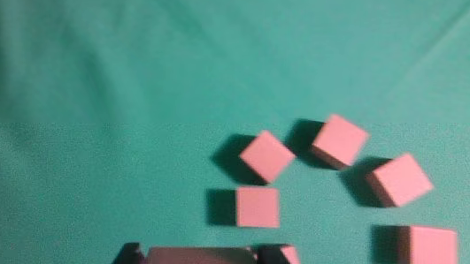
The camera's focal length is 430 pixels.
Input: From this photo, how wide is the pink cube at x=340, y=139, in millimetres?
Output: Best guess: 32 millimetres.
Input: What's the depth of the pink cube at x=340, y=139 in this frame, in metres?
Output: 0.339 metres from the camera.
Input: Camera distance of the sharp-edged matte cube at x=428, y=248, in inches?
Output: Maybe 12.7 inches.
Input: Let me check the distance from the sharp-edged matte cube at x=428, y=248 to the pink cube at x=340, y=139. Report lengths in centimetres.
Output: Best guess: 10.2 centimetres.
